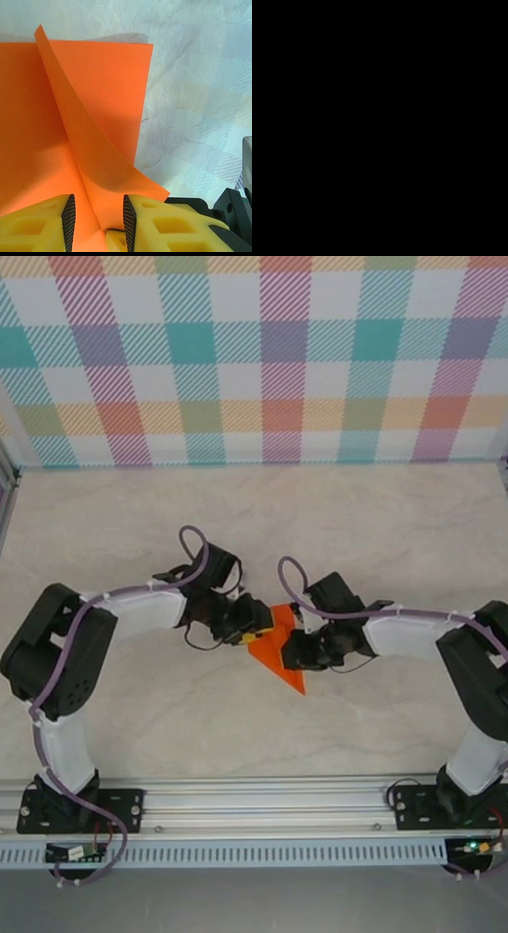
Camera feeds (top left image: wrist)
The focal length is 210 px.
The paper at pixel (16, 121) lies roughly 2.0 in from the fingertips.
